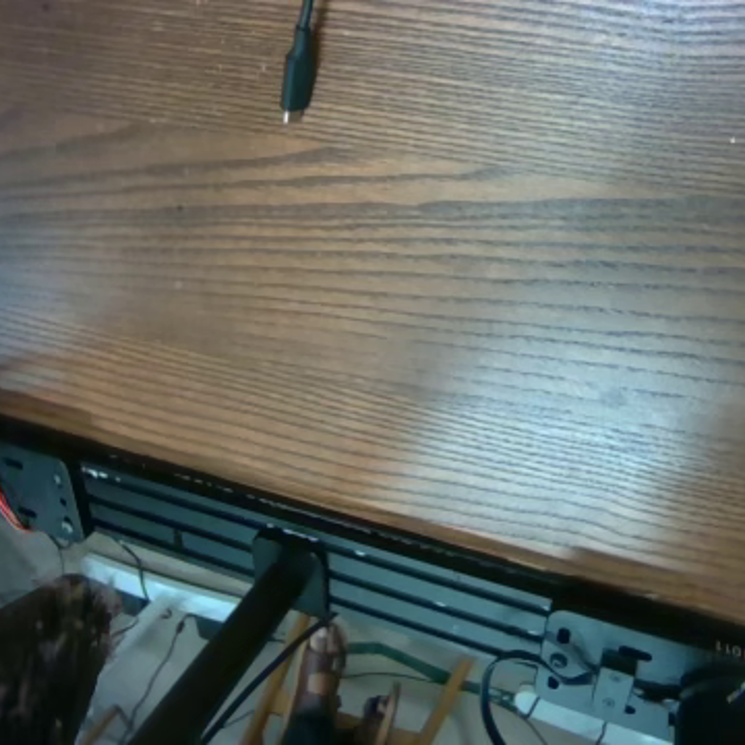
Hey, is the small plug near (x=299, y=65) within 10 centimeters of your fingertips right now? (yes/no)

no

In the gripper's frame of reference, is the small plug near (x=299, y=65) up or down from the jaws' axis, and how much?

up 7.1 centimeters

